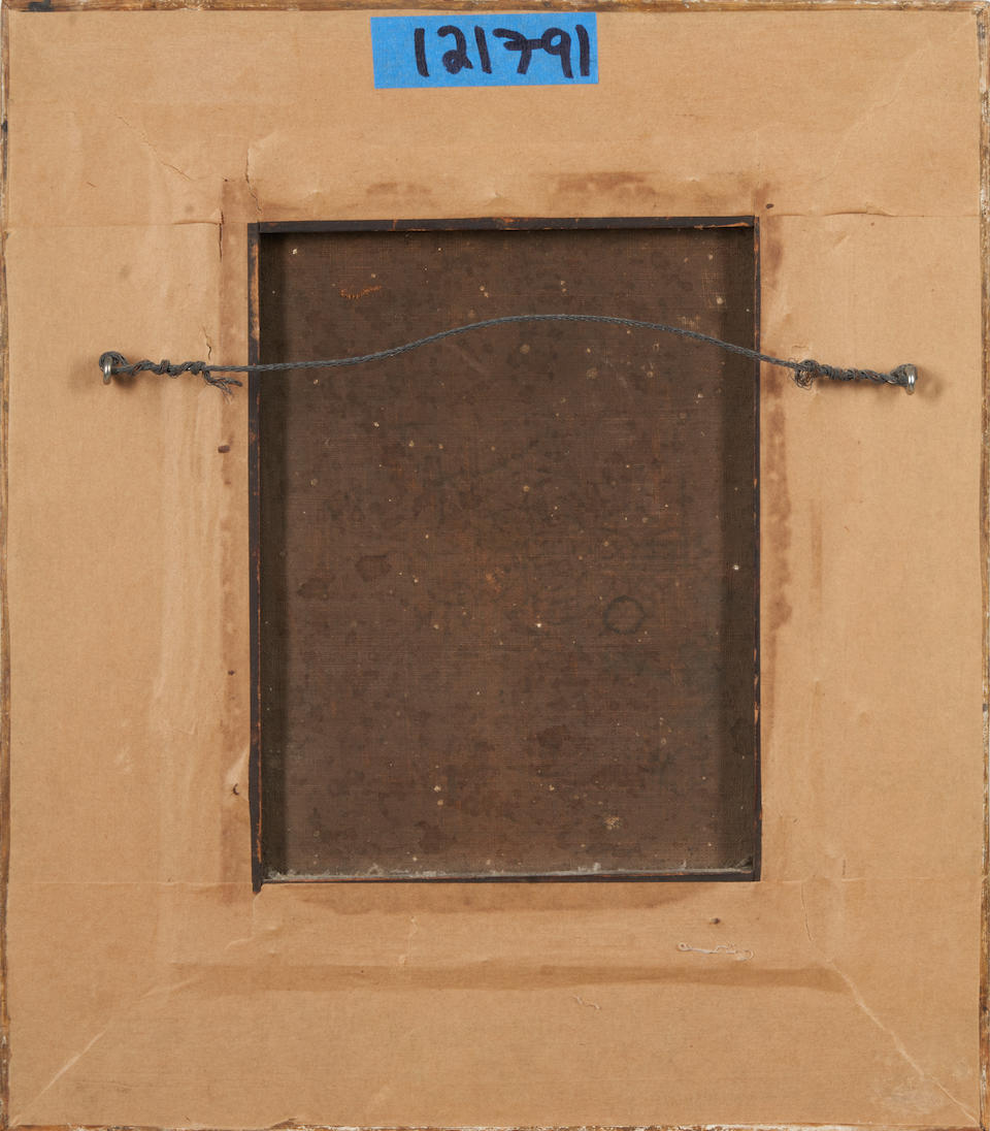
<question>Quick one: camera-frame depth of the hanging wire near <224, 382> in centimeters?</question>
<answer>~43.4 cm</answer>
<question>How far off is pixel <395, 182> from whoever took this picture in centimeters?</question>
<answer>~43.4 cm</answer>
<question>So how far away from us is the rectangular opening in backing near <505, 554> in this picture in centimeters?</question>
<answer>~44.2 cm</answer>
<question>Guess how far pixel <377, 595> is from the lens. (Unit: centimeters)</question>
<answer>~44.2 cm</answer>
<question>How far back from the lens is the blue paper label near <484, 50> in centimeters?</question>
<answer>~43.4 cm</answer>
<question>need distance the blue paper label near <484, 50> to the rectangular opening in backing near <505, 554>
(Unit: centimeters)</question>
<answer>~17.7 cm</answer>
